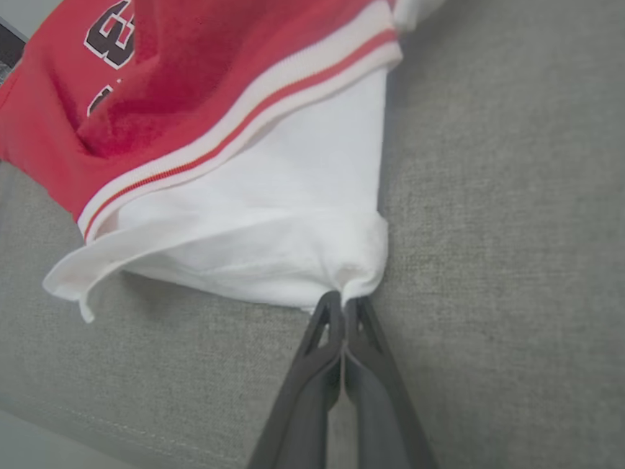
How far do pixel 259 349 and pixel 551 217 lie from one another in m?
0.094

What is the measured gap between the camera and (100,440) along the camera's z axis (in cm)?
14.2

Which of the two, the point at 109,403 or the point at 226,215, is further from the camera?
the point at 109,403

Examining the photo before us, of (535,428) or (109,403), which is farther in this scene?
(109,403)

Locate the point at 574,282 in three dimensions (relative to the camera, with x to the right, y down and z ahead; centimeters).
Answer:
(6.0, 1.1, 7.6)

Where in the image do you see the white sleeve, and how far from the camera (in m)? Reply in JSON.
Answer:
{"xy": [281, 217], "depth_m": 0.115}

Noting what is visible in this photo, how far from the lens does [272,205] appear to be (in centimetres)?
12.1

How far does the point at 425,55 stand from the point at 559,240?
0.076 metres

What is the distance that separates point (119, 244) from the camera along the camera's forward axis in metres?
0.137

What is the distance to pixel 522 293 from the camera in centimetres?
8.1

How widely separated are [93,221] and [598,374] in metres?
0.181

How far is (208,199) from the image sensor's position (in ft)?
0.438

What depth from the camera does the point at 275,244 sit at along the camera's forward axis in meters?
0.117

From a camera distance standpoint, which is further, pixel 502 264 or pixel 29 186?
pixel 29 186

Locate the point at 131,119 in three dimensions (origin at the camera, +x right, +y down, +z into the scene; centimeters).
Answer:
(-7.9, -5.0, 16.6)

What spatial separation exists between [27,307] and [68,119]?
10.9 centimetres

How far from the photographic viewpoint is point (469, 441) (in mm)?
76

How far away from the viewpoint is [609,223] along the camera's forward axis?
0.253 feet
